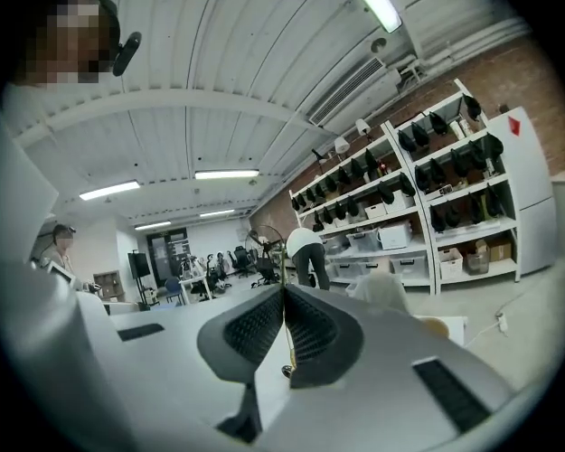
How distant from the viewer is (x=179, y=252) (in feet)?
17.101

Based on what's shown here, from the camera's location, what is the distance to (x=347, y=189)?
6.685 ft

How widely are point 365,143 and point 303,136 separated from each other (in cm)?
128.0

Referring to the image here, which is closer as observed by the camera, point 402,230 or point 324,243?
point 402,230

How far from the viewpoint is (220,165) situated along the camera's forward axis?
2.814 metres

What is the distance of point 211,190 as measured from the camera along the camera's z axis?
375.3 cm

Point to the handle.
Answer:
[292,358]

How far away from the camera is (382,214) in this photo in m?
1.491

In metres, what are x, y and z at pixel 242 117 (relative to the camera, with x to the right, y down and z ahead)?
(-0.623, -1.675, 1.721)

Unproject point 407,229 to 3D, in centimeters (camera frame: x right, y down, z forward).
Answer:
(161.2, 5.6, 140.0)

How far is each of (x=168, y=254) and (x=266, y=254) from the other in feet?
17.595

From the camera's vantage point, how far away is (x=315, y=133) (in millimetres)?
2507

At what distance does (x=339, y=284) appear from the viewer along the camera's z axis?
2.425m

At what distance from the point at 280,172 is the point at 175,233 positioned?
5.239 metres

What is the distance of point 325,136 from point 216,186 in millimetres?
3185

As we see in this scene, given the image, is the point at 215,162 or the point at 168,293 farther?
the point at 168,293

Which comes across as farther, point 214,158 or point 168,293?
point 168,293

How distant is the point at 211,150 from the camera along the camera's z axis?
2.236 metres
